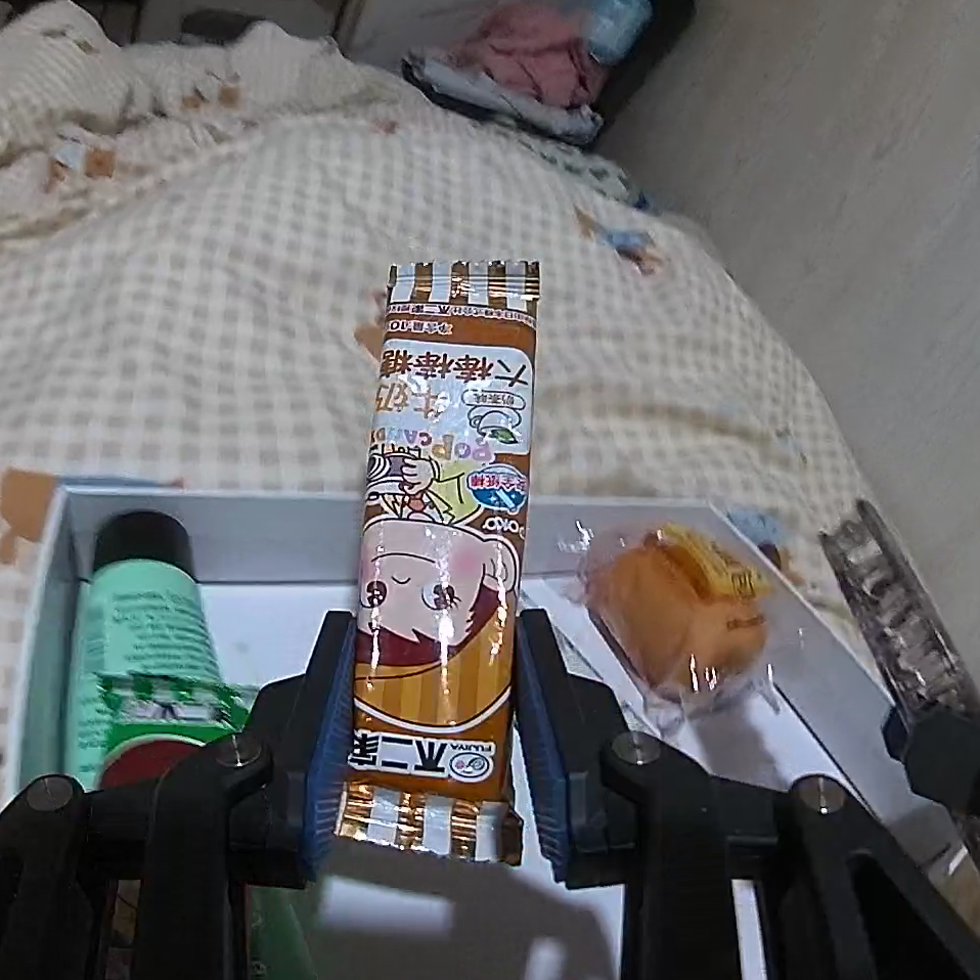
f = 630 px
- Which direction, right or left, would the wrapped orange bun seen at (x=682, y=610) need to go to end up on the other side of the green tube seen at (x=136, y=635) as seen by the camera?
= left
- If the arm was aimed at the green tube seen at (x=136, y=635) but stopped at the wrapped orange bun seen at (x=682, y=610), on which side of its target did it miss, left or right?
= right
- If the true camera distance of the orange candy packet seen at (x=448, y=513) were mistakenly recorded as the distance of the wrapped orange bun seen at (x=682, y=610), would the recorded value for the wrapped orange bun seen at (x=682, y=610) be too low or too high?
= too low
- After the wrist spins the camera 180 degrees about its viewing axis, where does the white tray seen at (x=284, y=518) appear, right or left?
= right
